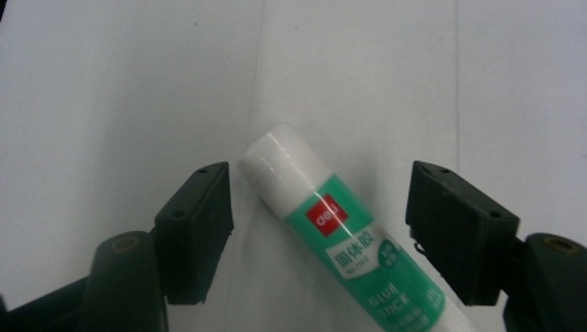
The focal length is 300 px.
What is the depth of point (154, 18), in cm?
12.8
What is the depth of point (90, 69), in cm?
12.3
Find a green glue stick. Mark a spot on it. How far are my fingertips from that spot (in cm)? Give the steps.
Where the fingertips would meet: at (316, 188), depth: about 11.2 cm
Green glue stick: at (302, 190), depth: about 9.7 cm
Forward = object depth - fingertip depth = 9.7 - 11.2 = -1.5 cm
Right of the fingertips: about -0.6 cm
Down from the fingertips: about -0.1 cm
Total distance = sqrt(forward^2 + right^2 + down^2) = sqrt((-1.5)^2 + (-0.6)^2 + (-0.1)^2) = 1.6 cm
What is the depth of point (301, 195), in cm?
9.7
